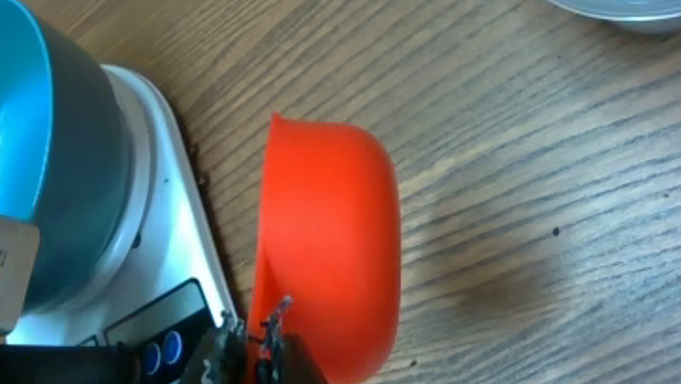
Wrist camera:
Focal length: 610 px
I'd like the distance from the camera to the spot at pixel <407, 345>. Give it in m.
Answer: approximately 0.260 meters
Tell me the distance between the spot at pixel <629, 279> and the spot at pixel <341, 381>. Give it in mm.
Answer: approximately 143 millimeters
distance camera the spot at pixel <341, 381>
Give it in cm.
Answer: approximately 12.6 centimeters
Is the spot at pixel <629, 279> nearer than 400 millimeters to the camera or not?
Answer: yep
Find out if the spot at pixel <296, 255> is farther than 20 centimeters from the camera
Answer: nope
